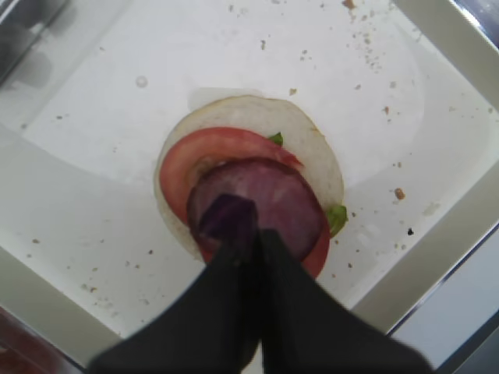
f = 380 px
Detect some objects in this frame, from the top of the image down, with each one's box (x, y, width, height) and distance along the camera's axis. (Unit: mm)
1. white tray: [0, 0, 499, 364], 198 mm
2. clear plastic container: [0, 0, 68, 83], 163 mm
3. round bread slice: [154, 96, 190, 163], 186 mm
4. red tomato slice: [159, 127, 142, 97], 178 mm
5. green lettuce piece: [268, 132, 16, 14], 184 mm
6. ham slice: [187, 157, 142, 119], 167 mm
7. green lettuce piece: [325, 206, 24, 32], 190 mm
8. red tomato slice: [199, 216, 131, 63], 181 mm
9. clear plastic container: [0, 308, 81, 66], 192 mm

